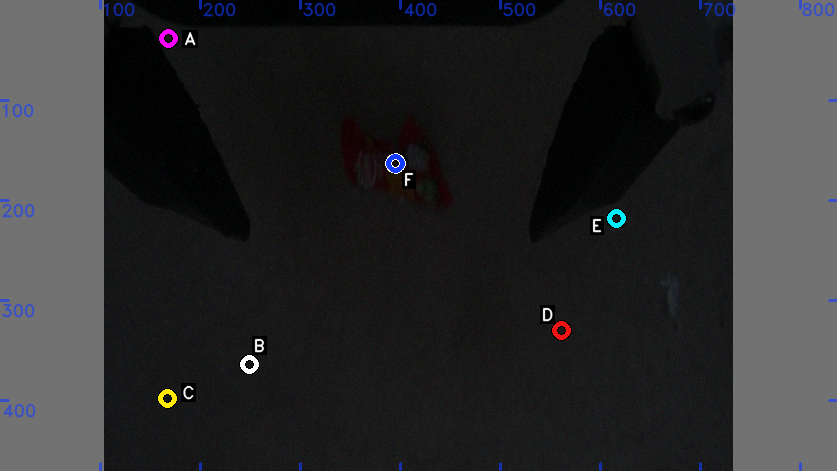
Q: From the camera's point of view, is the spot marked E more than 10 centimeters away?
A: Yes.
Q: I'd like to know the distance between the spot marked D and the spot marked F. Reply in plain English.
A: Between the spot marked D and the spot marked F, the distance is 13.8 centimeters.
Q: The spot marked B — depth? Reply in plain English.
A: The depth of the spot marked B is 22.4 centimeters.
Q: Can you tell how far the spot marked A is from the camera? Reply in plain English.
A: The image puts the spot marked A at a depth of 19.7 centimeters.
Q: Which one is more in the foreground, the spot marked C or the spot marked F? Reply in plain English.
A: Of the two, the spot marked C and the spot marked F, the one nearest the camera is the spot marked F.
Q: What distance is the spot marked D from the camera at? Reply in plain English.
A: The camera depth at the spot marked D is 21.3 centimeters.
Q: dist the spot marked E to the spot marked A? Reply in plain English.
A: From the spot marked E to the spot marked A it is 29.2 centimeters.
